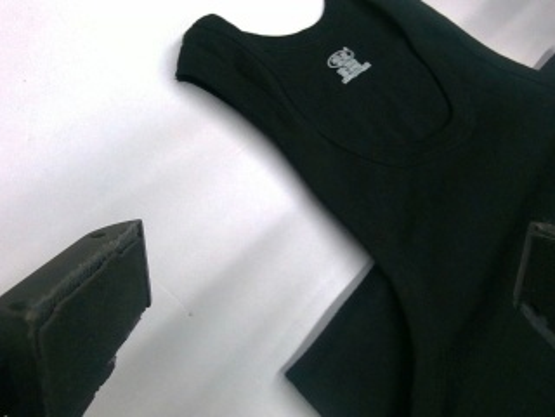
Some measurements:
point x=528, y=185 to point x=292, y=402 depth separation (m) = 0.075
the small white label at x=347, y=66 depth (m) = 0.259
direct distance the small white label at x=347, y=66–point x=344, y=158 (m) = 0.075
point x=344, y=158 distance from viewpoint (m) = 0.228
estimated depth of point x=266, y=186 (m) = 0.214
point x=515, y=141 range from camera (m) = 0.262
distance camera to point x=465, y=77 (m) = 0.279
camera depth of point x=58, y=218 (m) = 0.187
